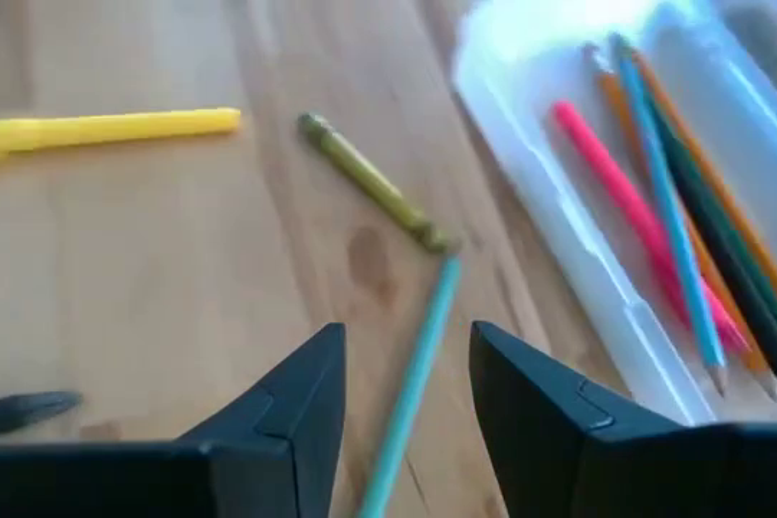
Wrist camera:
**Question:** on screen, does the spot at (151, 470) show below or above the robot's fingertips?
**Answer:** below

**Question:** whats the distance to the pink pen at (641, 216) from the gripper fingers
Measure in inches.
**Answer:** approx 6.3 inches

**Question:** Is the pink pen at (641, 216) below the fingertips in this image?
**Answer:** no

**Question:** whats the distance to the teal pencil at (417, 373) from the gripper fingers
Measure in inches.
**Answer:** approx 2.7 inches

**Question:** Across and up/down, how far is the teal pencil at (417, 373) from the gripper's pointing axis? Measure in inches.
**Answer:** right by 0.4 inches, down by 1.7 inches

